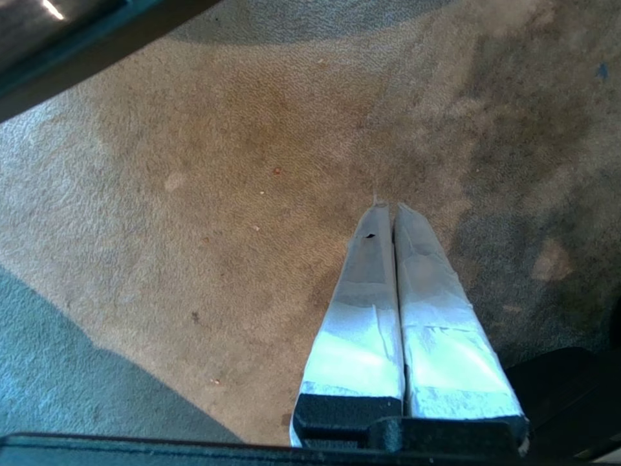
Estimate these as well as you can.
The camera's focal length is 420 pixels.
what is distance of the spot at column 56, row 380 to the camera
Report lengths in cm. 57.9 centimetres.
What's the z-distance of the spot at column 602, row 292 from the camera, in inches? 18.1 inches.
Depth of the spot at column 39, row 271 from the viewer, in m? 0.545 metres.
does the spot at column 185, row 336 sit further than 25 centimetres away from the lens Yes.
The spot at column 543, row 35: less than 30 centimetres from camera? No.
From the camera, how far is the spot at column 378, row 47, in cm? 43.2 centimetres.
